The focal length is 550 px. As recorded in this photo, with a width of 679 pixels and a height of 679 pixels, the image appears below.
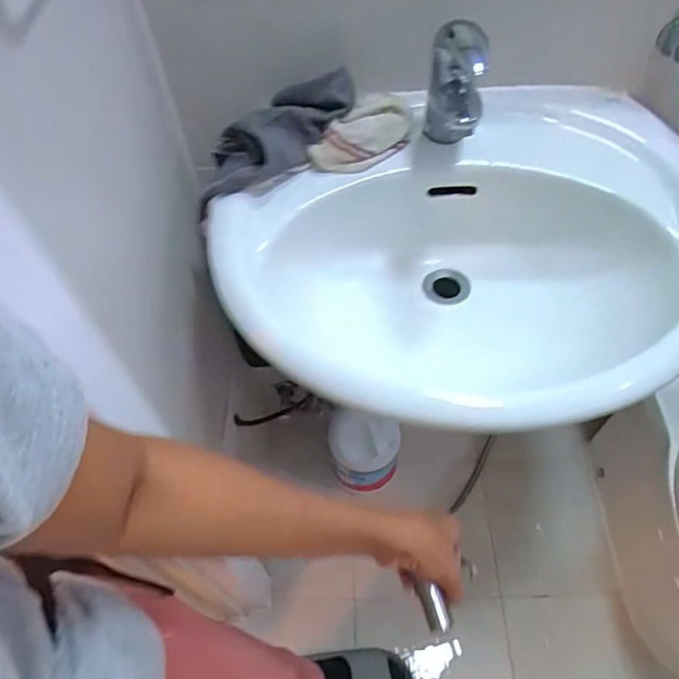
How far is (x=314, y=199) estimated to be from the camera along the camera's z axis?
0.648 metres

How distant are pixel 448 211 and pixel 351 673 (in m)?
0.830

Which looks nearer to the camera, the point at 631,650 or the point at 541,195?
the point at 541,195

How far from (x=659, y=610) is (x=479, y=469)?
1.413 feet

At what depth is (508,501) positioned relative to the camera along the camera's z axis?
3.989 ft

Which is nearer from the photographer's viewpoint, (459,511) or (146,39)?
(146,39)

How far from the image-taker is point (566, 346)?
28.03 inches

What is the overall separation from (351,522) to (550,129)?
0.502m

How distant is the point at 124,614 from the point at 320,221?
457 mm

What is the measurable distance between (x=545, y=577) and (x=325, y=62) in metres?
1.054

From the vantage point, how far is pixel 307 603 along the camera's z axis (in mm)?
1115

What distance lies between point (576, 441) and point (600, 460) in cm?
6.4

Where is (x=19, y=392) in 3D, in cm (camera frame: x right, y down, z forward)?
(-11.0, 1.8, 18.7)

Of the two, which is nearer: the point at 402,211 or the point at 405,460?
the point at 402,211

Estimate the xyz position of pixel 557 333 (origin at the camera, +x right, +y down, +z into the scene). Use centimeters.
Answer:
(28.3, -0.7, 71.4)

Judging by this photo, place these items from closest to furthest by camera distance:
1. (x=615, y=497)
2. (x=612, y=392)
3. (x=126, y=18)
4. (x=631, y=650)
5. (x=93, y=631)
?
(x=93, y=631) < (x=612, y=392) < (x=126, y=18) < (x=631, y=650) < (x=615, y=497)

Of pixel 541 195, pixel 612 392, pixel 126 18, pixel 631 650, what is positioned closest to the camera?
pixel 612 392

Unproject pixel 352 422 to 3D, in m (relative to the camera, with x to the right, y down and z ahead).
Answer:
(0.023, 0.152, 0.991)

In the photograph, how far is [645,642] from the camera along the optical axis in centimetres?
103.2

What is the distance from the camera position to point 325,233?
0.676 m

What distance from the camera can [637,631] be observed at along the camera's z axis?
1043mm

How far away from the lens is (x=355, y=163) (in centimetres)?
65.5

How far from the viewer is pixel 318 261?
69.2 cm
